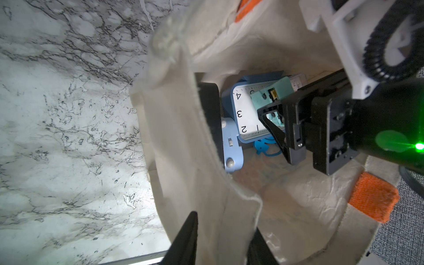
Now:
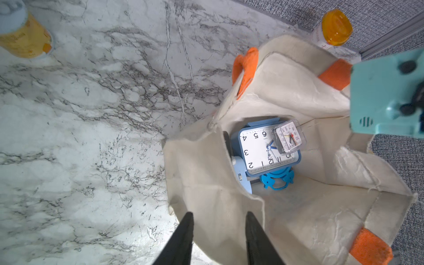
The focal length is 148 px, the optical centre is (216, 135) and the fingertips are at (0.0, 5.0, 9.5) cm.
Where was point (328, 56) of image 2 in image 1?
out of view
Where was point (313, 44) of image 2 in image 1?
out of view
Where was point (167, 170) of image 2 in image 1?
[142, 132]
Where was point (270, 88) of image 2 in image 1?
[279, 26]
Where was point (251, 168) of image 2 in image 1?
[244, 132]
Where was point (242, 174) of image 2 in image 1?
[232, 138]
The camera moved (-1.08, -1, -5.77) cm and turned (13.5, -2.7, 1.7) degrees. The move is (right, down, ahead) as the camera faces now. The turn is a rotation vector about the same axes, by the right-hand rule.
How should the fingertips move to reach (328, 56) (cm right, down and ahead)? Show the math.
Match in image 1: out of view, so can't triangulate
Estimated depth ≈ 19.0 cm
Right of the camera ≈ 14.3 cm
Down from the camera ≈ -9.5 cm
From the fingertips = (right, down, depth) - fingertips = (14.3, -9.5, 19.0) - (0.0, 5.0, 9.5) = (14.3, -14.5, 9.5) cm
Between the fingers? no
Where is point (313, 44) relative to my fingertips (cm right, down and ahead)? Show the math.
Match in image 1: out of view, so can't triangulate
Estimated depth ≈ 18.6 cm
Right of the camera ≈ 12.2 cm
Down from the camera ≈ -10.6 cm
From the fingertips = (right, down, depth) - fingertips = (12.2, -10.6, 18.6) - (0.0, 5.0, 9.5) = (12.2, -15.6, 9.1) cm
Between the fingers? no
